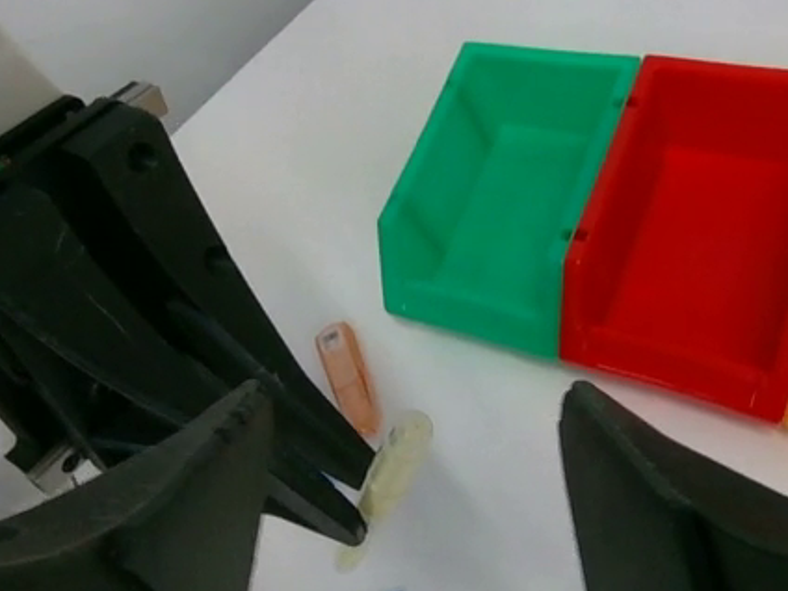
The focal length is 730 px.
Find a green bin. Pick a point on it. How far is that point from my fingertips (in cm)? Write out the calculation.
Where the fingertips would meet: at (415, 400), depth ~ 14.9 cm
Green bin: at (500, 197), depth ~ 50.9 cm
Forward = object depth - fingertip depth = 50.9 - 14.9 = 36.0 cm
Right of the fingertips ~ 5.4 cm
Down from the fingertips ~ -8.4 cm
Distance = sqrt(forward**2 + right**2 + down**2) = sqrt(36.0**2 + 5.4**2 + (-8.4)**2) = 37.4 cm
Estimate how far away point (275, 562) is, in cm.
45.5
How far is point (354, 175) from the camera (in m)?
0.573
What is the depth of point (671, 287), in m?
0.436
